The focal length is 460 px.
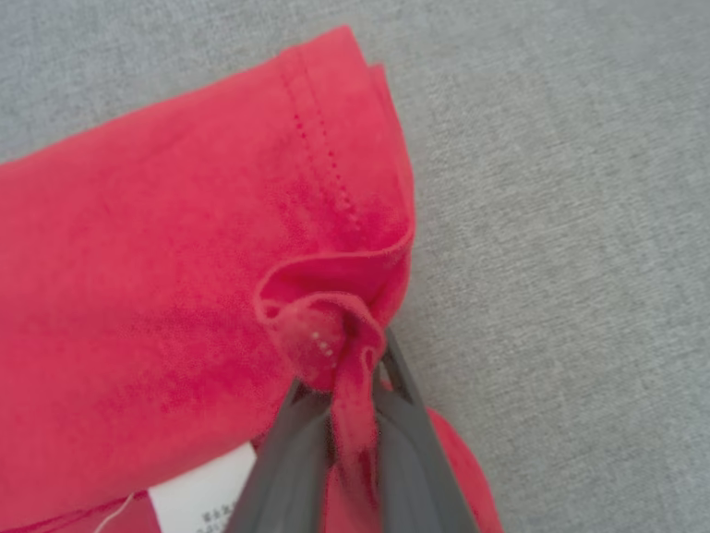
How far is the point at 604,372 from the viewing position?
0.118 m

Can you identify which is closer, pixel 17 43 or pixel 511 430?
pixel 511 430

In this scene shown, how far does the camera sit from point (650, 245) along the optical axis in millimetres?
126

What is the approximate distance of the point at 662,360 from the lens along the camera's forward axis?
0.388ft

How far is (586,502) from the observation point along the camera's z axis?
0.363 feet

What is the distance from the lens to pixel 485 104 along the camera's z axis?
13.8cm

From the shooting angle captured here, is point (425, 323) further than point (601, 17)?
No

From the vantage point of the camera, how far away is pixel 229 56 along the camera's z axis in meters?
0.144

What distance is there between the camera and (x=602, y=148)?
0.440 ft

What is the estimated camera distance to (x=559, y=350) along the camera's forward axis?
4.68 inches

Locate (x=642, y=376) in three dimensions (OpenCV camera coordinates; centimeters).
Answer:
(7.8, 3.0, 11.7)

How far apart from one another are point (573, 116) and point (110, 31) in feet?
0.469

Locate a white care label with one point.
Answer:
(207,514)

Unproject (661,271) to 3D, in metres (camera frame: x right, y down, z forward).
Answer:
(0.086, 0.001, 0.124)

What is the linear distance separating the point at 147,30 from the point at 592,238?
0.482ft

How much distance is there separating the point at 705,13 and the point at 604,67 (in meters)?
0.045

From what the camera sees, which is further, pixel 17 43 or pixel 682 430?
pixel 17 43

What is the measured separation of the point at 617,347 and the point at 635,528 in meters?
0.049
